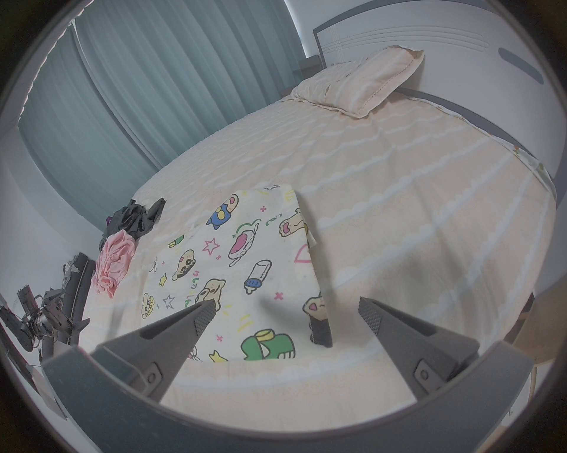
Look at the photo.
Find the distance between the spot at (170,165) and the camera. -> I'd say 973 millimetres.
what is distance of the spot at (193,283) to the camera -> Its depth is about 175 millimetres.
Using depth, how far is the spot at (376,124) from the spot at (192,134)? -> Estimated: 1514 millimetres.
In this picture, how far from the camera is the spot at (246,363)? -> It's roughly 130 millimetres from the lens.
